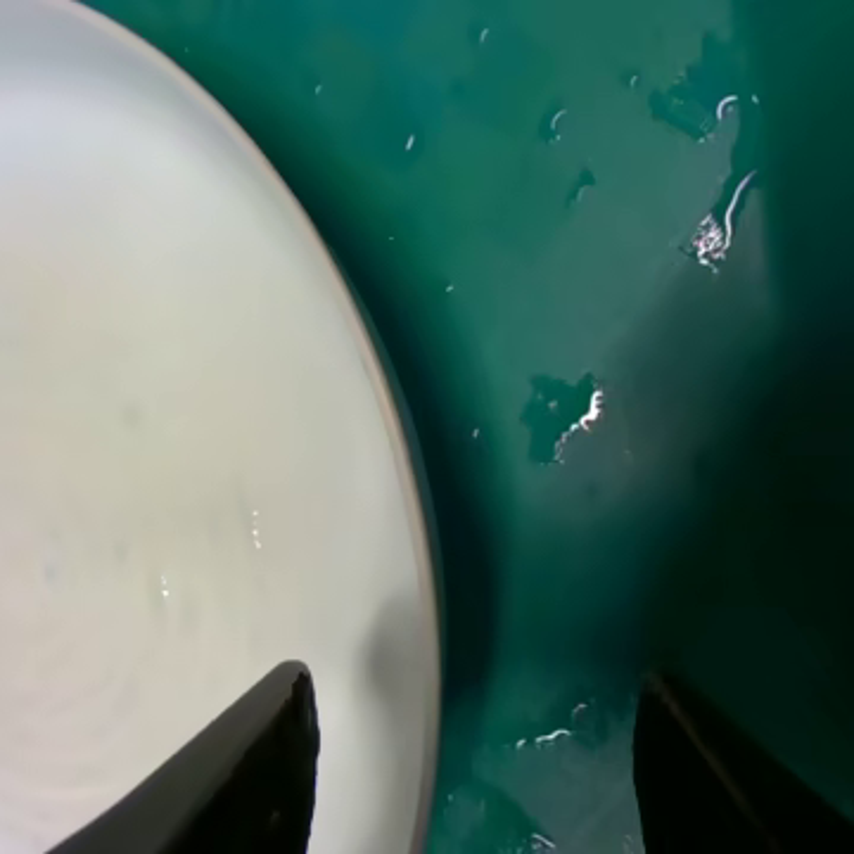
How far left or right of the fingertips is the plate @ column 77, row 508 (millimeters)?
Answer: 68 left
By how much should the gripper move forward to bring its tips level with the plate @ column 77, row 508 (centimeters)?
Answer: 4.1
